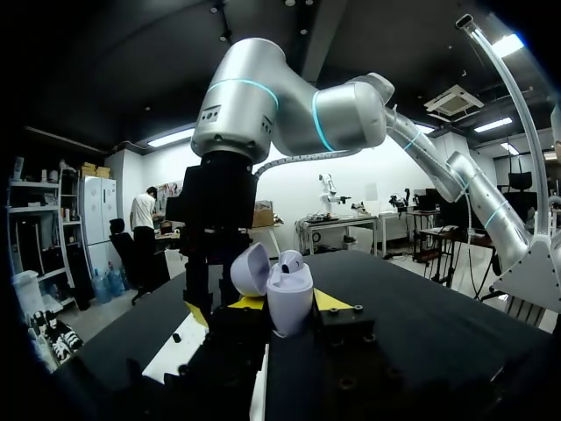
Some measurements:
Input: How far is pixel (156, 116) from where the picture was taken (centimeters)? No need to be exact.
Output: about 238 centimeters
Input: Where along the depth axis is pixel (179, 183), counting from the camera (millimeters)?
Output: about 2929 millimeters
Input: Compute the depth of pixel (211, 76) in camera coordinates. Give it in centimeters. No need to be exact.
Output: about 207 centimeters
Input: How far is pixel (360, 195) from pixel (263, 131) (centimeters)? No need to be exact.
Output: about 328 centimeters
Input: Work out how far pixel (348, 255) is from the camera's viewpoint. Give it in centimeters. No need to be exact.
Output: about 64 centimeters
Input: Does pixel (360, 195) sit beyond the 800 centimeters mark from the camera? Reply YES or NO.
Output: NO
